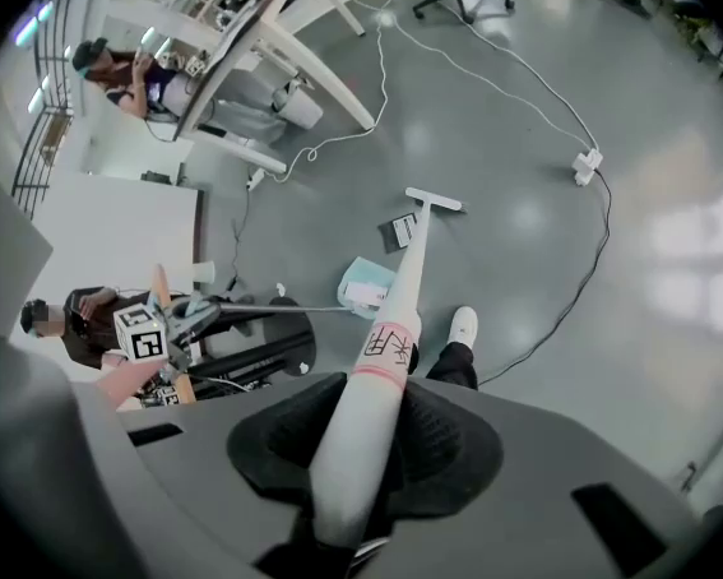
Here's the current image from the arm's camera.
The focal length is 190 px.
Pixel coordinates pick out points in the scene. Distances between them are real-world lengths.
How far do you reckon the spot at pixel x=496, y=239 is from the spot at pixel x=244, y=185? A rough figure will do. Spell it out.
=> Seven feet.
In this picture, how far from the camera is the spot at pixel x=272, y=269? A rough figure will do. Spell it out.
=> Four feet.
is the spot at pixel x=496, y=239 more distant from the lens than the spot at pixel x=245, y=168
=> No.
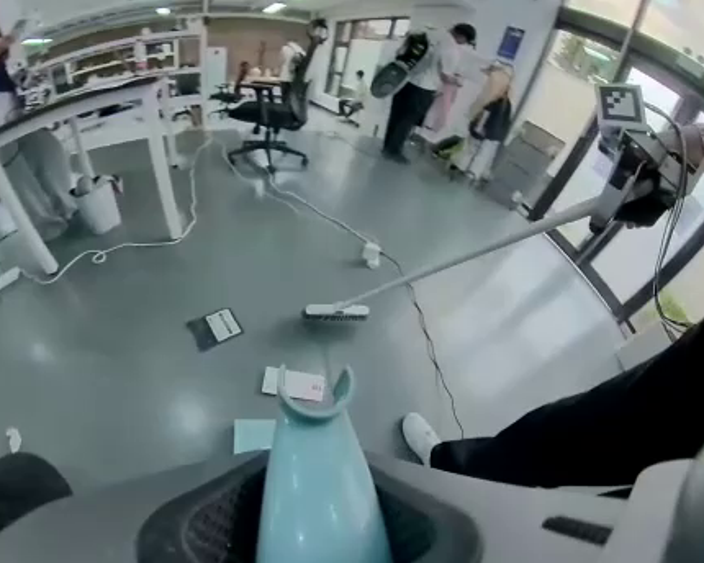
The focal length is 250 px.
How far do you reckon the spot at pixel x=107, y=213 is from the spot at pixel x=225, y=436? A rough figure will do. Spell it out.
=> Five feet.
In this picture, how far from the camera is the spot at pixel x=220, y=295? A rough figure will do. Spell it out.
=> Three feet.
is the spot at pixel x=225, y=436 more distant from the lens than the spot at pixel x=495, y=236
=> No.
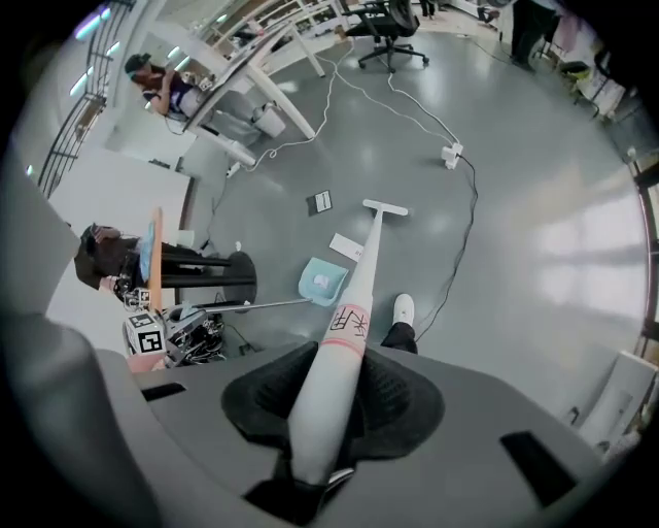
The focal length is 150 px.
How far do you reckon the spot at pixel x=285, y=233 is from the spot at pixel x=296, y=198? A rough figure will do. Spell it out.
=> One foot.
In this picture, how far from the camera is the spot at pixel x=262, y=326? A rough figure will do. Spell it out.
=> Four feet.
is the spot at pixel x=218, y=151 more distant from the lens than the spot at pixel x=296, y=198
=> Yes.
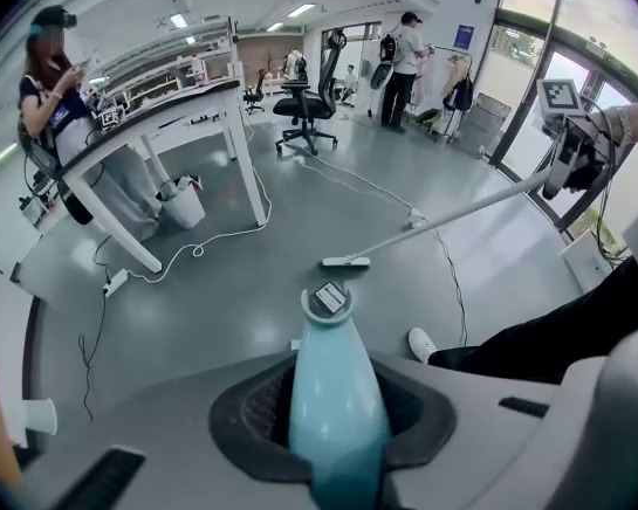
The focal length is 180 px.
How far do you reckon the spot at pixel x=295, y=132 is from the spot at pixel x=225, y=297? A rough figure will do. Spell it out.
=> Six feet.
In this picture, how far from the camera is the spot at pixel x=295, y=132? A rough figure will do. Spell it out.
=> Six feet.
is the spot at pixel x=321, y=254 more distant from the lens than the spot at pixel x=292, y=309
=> Yes.
